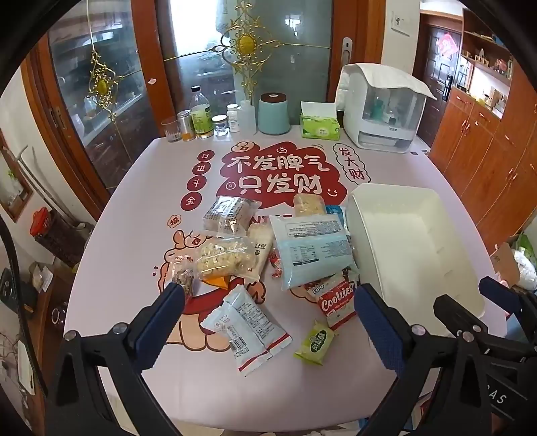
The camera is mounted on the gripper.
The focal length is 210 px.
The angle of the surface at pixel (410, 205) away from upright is 6 deg.
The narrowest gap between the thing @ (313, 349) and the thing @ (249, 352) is 0.036 metres.
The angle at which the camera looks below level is 50 deg.
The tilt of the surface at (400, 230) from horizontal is 1 deg.
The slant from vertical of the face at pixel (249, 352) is 49 deg.
